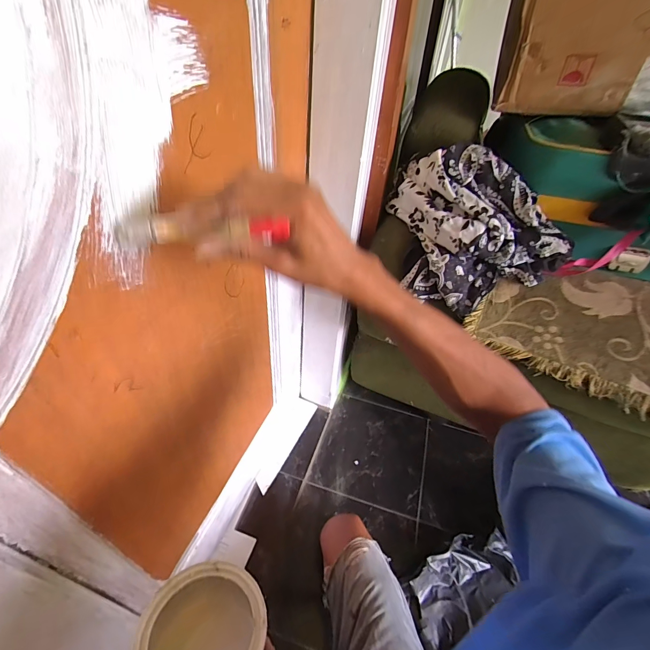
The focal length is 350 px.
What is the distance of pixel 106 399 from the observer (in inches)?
13.94

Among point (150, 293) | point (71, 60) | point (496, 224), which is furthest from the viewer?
point (496, 224)

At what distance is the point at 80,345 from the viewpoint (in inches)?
12.03

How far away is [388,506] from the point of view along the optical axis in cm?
88.3

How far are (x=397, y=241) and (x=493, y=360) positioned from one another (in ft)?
1.196

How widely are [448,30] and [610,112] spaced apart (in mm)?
1269

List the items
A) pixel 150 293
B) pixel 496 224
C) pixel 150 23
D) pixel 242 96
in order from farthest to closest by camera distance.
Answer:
1. pixel 496 224
2. pixel 242 96
3. pixel 150 293
4. pixel 150 23

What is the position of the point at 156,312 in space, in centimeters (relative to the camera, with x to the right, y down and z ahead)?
(-18.2, -1.3, 37.8)

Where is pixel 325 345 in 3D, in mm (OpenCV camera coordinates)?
(2, 53, 895)

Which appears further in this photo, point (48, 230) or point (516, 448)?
point (516, 448)

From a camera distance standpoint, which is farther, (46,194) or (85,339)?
(85,339)

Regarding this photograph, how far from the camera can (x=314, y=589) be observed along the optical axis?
2.477 ft

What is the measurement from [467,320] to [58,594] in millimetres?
635

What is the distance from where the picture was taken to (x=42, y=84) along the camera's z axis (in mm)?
229

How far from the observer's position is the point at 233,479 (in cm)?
88.4

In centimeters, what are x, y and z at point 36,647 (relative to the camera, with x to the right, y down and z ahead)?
(-29.9, 33.4, 36.4)

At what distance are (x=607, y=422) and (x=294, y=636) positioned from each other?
764 mm

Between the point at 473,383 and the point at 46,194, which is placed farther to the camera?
the point at 473,383

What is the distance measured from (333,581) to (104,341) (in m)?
0.609

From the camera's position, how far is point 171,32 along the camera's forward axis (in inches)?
11.62

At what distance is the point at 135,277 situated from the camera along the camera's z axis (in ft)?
1.111

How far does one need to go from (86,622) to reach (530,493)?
52.7cm

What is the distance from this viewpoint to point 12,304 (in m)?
0.256
